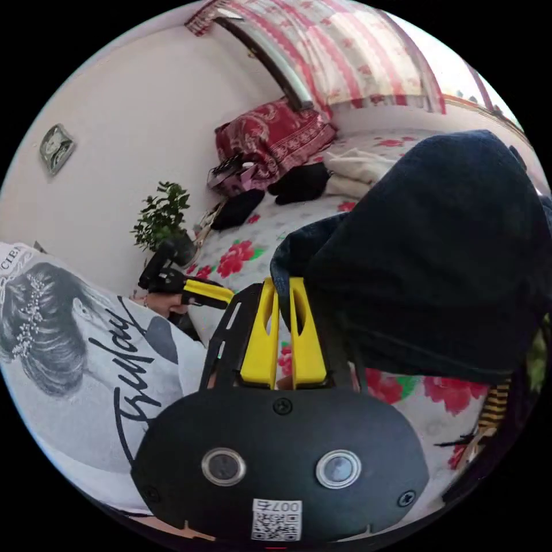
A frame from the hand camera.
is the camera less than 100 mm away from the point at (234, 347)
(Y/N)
Y
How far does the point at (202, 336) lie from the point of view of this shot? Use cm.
46.3 cm
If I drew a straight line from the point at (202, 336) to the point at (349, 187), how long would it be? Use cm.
73.4 cm
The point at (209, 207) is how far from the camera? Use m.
1.200 m
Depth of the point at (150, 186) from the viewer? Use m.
0.839 m
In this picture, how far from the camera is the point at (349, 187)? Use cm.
50.6 cm
